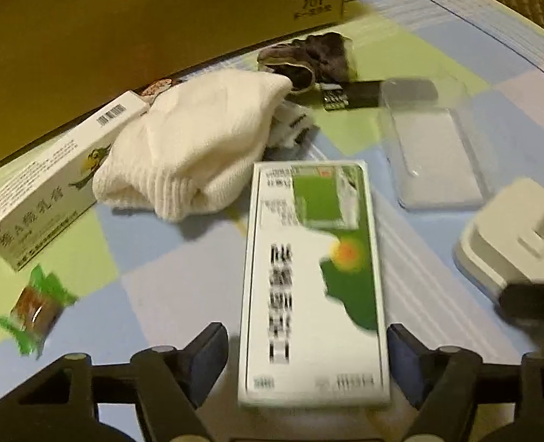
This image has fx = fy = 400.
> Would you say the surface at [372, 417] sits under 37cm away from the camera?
Yes.
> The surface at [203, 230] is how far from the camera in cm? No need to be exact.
22cm.
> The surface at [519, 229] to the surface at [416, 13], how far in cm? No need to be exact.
28cm.
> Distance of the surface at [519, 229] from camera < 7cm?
No.
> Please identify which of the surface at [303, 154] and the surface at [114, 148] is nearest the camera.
The surface at [114, 148].
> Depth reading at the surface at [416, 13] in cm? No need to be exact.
34cm.
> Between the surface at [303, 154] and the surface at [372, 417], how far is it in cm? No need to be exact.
16cm.
